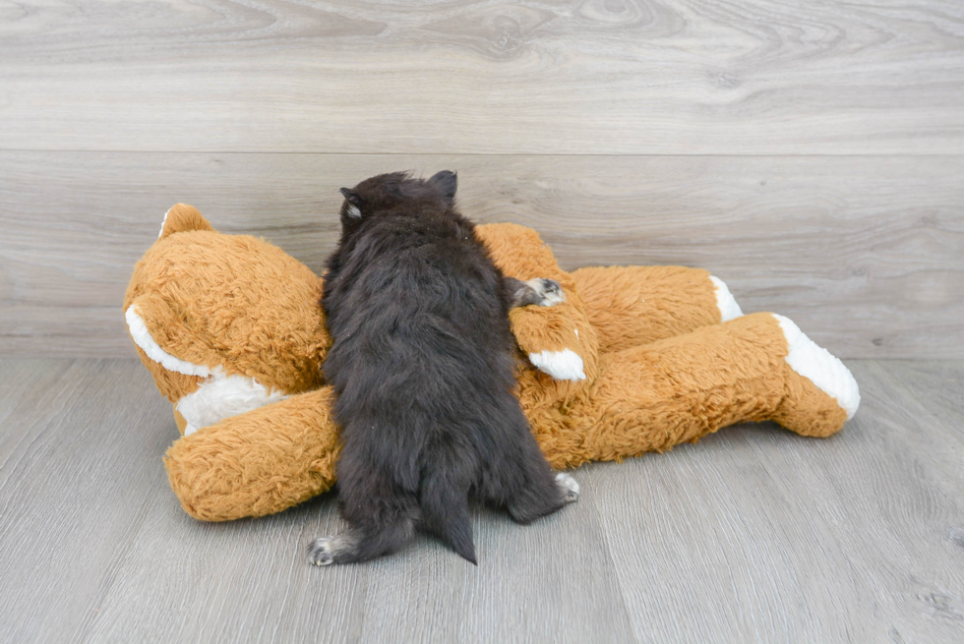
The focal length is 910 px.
Any idea how far the black puppy at pixel [426, 376] is from the stuffed animal at pixel [567, 362]? Answer in m. No need to be exact.
About 0.12 meters, straight-line.

Now determine: the surface at [563, 138] or the black puppy, which is farther from the camera?
The surface at [563, 138] is the farther one.

Next, the distance between the surface at [474, 148] and the surface at [563, 138]. Answer in m. No need to be exact.
Best guess: 0.08 meters.

Kindly provide the distance between the surface at [706, 495] and the surface at [950, 91]. Answer in m. No need to be exact.
It's about 0.46 meters.

camera distance: the stuffed animal less than the surface at [474, 148]? Answer yes or no.
yes

